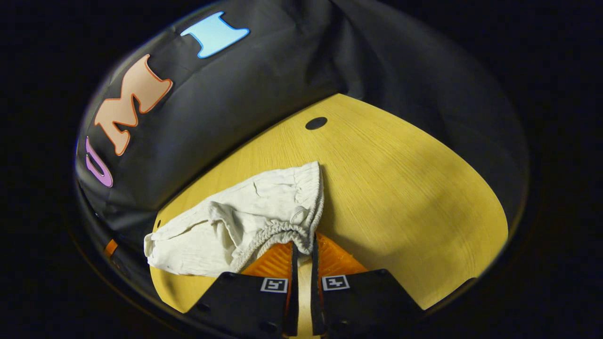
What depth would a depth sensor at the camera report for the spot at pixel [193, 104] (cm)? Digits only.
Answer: 28.0
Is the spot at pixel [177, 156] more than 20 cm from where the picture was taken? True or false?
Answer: true
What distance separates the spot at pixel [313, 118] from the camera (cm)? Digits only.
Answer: 34.7
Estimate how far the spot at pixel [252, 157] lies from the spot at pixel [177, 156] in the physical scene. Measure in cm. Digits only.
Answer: 27.7
